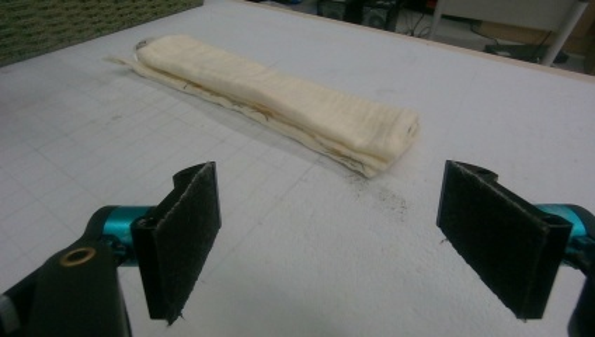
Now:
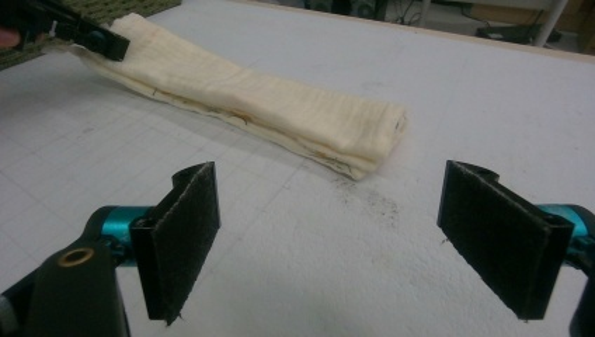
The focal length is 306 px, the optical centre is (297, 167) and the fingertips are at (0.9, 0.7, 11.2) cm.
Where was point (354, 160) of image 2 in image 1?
[367, 159]
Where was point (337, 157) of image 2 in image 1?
[351, 155]
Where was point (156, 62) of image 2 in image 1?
[185, 57]
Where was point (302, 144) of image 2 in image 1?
[319, 141]
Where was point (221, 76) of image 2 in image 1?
[247, 72]
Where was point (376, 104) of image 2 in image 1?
[391, 109]
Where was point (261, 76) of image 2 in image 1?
[285, 76]
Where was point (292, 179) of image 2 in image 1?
[309, 172]
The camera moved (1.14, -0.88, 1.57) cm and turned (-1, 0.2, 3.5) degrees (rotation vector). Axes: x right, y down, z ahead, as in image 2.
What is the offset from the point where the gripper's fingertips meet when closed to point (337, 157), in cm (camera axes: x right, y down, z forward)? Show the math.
Match in image 1: (351, 155)
Lens distortion: small
Without the rotation = (351, 155) rotated by (1, -0.2, -3.5) degrees = (349, 146)
Parallax in x = 349 - 337 = 12 px
Pixels from centre = 349 - 297 = 52 px
Depth = (focal length * move right - pixels from centre * move ahead) / parallax = (306 * 1.14 - 52 * 1.57) / 12 = (348.84 - 81.64) / 12 = 267.2 / 12 = 22.3 cm
Right of the camera = (x - centre x) * depth / focal length = (337 - 297) * 22.3 / 306 = 2.9 cm
Down from the camera = (y - centre y) * depth / focal length = (157 - 167) * 22.3 / 306 = -0.7 cm
From the fingertips = (right, down, depth) - fingertips = (2.9, -0.7, 22.3) - (0.9, 0.7, 11.2) = (2.0, -1.4, 11.1) cm
Would the fingertips close on that exact spot? no
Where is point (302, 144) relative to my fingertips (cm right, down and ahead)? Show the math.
Match in image 1: (319, 141)
Lens distortion: small
Without the rotation = (319, 141) rotated by (1, -0.2, -3.5) degrees = (316, 134)
Parallax in x = 316 - 302 = 14 px
Pixels from centre = 316 - 297 = 19 px
Depth = (focal length * move right - pixels from centre * move ahead) / parallax = (306 * 1.14 - 19 * 1.57) / 14 = (348.84 - 29.83) / 14 = 319.01 / 14 = 22.8 cm
Right of the camera = (x - centre x) * depth / focal length = (302 - 297) * 22.8 / 306 = 0.4 cm
Down from the camera = (y - centre y) * depth / focal length = (144 - 167) * 22.8 / 306 = -1.7 cm
From the fingertips = (right, down, depth) - fingertips = (0.4, -1.7, 22.8) - (0.9, 0.7, 11.2) = (-0.5, -2.4, 11.6) cm
Would the fingertips close on that exact spot? no
